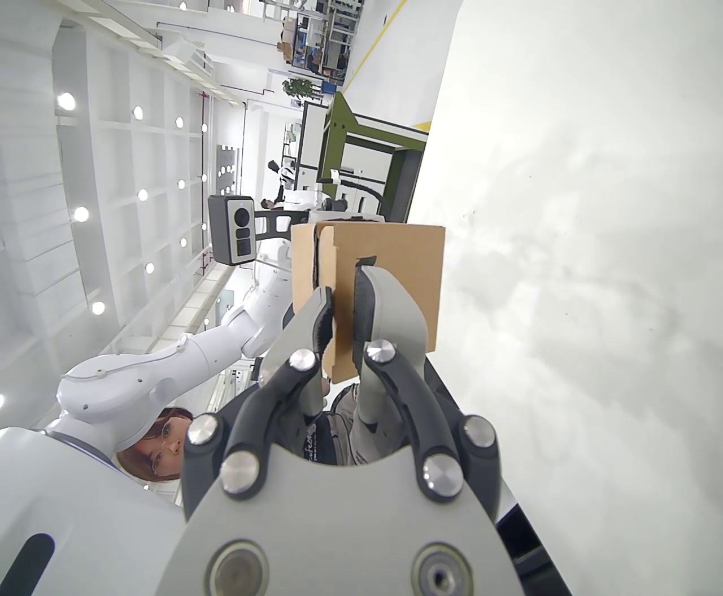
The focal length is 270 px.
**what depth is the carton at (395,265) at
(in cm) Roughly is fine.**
~16 centimeters

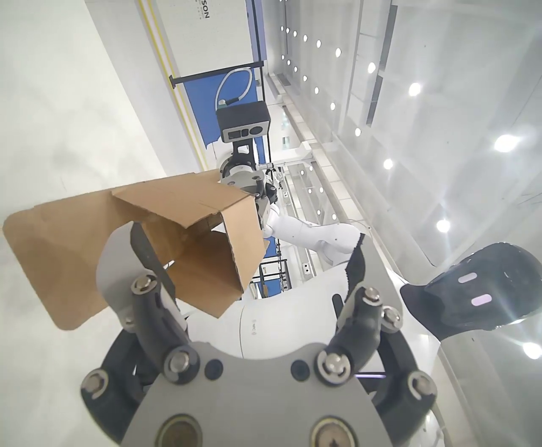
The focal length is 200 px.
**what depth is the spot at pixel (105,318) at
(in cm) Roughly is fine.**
~34 centimeters

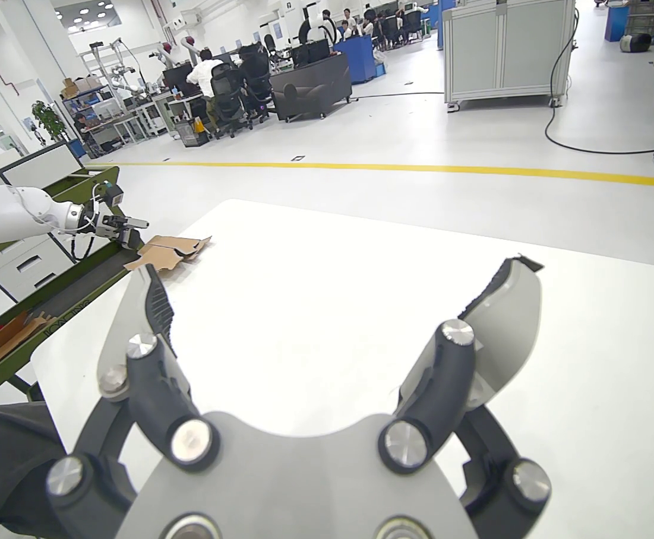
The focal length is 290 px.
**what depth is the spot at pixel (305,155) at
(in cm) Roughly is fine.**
~291 centimeters

